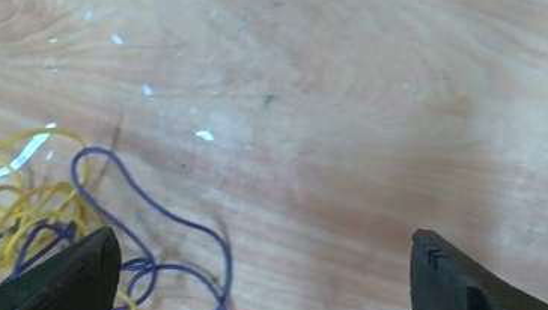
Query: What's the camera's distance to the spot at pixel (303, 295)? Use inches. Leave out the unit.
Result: 8.8
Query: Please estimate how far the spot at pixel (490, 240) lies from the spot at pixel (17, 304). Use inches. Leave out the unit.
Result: 6.1
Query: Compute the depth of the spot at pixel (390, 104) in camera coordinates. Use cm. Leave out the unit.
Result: 21.1
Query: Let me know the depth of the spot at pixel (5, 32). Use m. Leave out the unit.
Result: 0.241
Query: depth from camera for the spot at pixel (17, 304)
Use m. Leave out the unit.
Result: 0.096
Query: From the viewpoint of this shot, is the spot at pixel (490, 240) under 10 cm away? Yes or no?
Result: No
